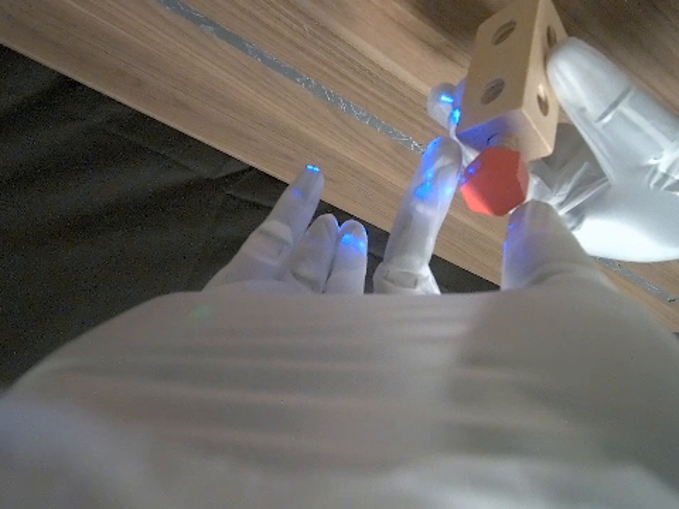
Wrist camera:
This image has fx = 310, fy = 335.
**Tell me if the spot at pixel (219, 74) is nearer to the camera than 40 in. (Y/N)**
Y

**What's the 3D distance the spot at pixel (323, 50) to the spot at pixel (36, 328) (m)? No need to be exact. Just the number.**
0.51

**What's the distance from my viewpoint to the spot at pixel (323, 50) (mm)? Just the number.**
325

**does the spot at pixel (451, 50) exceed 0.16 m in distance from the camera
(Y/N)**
Y

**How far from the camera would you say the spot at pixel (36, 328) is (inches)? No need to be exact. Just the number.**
18

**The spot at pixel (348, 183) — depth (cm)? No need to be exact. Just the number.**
54

